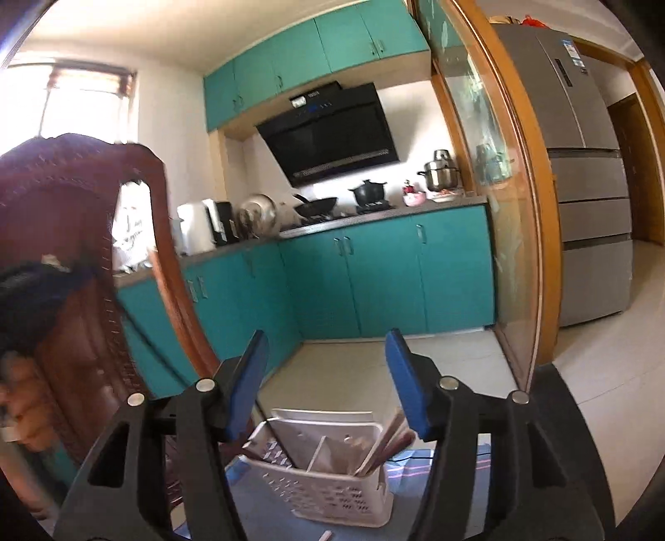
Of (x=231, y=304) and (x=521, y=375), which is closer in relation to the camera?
(x=521, y=375)

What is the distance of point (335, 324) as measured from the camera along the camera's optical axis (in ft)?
5.39

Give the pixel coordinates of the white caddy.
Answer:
(332, 495)

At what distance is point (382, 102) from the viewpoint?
1.68m

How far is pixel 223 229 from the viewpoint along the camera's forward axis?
4.216 ft

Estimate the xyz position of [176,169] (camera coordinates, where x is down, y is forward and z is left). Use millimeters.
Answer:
(-699, 1442, 1051)

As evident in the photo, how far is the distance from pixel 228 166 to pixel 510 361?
231.6 centimetres

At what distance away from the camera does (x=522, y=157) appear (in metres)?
0.57

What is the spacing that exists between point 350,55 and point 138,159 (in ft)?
5.36

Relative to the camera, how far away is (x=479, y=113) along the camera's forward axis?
886mm

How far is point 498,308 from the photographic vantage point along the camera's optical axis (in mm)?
1217

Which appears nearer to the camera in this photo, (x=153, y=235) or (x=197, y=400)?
(x=197, y=400)

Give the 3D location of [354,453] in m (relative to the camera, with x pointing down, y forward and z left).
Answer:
(0.202, 0.229, -0.029)

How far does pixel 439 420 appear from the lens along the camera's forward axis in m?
0.06

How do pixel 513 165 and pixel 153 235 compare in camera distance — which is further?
pixel 513 165

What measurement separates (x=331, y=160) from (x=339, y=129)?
0.26 meters

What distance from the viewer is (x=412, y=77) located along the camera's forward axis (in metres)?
1.45

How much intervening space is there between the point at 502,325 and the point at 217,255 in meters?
1.51
